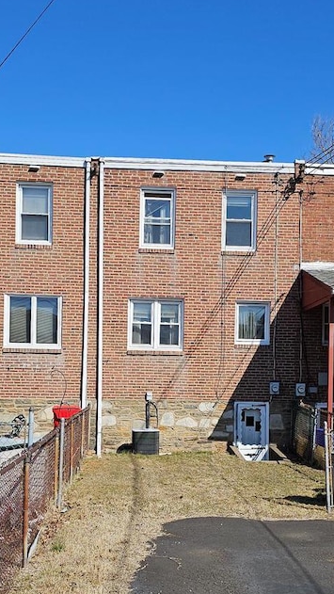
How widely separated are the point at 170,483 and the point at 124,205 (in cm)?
817

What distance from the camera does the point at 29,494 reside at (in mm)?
7270

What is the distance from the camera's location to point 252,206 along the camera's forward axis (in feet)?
59.4

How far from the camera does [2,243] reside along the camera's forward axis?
17.6 m

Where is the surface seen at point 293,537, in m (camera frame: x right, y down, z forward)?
(1.65, 3.13, 8.23)

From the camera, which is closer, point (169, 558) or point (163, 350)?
point (169, 558)

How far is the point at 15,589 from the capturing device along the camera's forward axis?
5841 millimetres

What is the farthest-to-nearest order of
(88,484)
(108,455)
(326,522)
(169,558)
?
(108,455), (88,484), (326,522), (169,558)

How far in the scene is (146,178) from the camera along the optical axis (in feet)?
59.0

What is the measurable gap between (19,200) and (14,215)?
0.41 m

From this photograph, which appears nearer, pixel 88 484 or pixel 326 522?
pixel 326 522

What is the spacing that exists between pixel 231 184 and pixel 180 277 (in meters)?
2.83

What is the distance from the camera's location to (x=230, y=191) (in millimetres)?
18119

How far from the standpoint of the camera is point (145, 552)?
740 cm

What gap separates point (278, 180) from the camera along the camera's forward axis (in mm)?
18061

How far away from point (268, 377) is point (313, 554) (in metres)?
10.00

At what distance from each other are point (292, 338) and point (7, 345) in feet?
24.6

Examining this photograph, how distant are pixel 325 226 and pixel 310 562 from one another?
40.5 feet

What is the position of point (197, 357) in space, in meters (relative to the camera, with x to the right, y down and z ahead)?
(0.80, 1.61, 17.40)

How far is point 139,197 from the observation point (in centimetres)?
1792

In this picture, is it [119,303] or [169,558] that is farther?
[119,303]

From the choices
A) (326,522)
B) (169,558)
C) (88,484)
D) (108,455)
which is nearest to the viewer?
(169,558)

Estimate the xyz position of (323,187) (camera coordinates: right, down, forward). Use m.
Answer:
(4.22, -2.90, 18.14)
